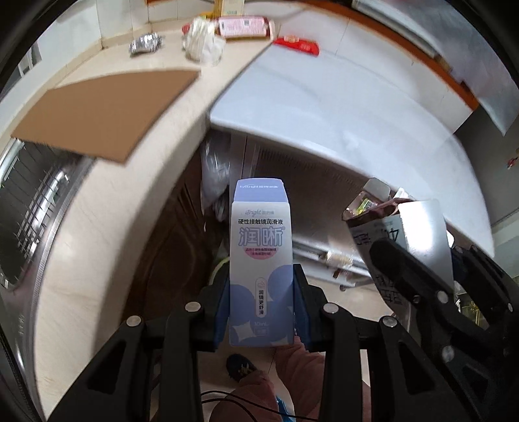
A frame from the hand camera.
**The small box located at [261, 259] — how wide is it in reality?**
I'd put it at 3 centimeters.

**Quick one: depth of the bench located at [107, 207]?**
I'd estimate 12 centimeters.

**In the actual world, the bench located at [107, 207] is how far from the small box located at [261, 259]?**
~12 centimeters

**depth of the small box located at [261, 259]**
It's 10 centimeters away.

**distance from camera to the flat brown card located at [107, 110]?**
15 centimeters.

